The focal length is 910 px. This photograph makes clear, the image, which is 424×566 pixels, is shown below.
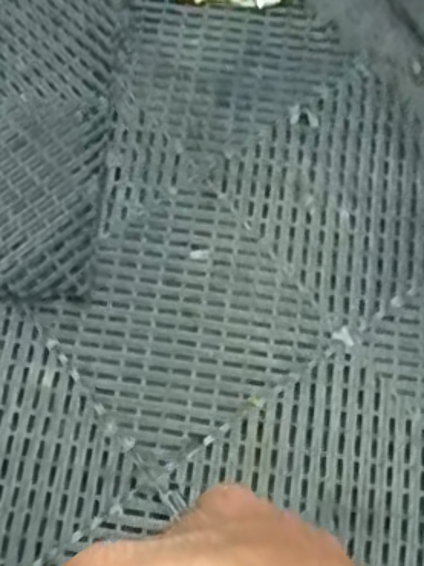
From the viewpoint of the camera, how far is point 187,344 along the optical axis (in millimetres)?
767

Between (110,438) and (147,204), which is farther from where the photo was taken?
(147,204)

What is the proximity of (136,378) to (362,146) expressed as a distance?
30.1cm

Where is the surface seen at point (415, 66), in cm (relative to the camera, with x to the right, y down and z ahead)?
(19.4, -20.7, 89.8)

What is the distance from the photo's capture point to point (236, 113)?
0.859 metres

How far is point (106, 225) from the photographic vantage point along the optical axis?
0.799m

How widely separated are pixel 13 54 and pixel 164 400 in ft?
1.182

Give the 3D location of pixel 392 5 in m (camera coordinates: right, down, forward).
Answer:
(0.177, -0.274, 0.925)

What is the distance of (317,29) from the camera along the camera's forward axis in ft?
2.975

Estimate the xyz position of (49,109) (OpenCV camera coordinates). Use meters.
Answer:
(-0.149, -0.159, 0.831)

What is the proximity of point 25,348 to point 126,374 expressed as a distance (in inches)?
3.46

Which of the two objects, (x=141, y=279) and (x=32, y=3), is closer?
(x=141, y=279)

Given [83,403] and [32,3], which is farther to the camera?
[32,3]

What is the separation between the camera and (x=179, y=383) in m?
0.753

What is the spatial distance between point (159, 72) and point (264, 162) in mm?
136

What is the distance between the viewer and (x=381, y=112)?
2.842 feet

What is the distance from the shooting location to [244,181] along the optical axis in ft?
2.703

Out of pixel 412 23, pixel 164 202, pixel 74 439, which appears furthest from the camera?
pixel 412 23

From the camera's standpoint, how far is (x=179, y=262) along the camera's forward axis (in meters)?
0.797

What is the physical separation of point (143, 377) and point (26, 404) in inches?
3.89

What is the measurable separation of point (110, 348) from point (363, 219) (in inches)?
9.94

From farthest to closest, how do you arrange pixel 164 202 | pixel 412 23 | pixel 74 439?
pixel 412 23 → pixel 164 202 → pixel 74 439

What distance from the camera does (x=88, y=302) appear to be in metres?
0.769
